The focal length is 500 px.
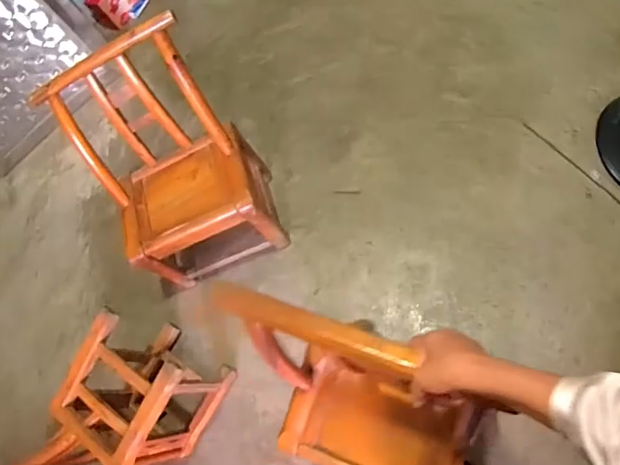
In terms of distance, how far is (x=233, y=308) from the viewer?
65.9 centimetres

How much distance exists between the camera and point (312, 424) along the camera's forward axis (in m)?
0.977

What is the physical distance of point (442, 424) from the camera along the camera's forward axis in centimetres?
85.2

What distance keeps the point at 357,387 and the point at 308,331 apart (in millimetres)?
395

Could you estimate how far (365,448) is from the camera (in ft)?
3.091

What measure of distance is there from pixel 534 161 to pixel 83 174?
168.1 centimetres

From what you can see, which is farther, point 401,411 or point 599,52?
point 599,52

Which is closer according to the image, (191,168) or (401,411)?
(401,411)

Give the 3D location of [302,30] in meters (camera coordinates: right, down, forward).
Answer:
(-0.033, -0.685, 1.584)

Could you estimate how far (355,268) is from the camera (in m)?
1.389

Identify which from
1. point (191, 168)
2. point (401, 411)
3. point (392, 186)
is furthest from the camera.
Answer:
point (392, 186)

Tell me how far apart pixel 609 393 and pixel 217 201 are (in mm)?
1030

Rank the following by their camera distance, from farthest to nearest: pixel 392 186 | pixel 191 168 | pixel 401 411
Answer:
pixel 392 186 → pixel 191 168 → pixel 401 411

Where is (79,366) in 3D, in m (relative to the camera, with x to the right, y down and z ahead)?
(-0.592, 0.328, 1.127)

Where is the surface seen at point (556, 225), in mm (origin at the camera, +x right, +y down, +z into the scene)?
(710, -30, 1308)

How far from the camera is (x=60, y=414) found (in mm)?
1127

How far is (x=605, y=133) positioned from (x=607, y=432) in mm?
1263

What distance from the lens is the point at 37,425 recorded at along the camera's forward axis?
4.932ft

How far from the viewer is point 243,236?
1544 millimetres

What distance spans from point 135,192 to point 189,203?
0.202 metres

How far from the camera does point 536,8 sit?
1414 millimetres

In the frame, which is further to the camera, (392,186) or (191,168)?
(392,186)

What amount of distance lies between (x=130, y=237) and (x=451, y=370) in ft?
3.312
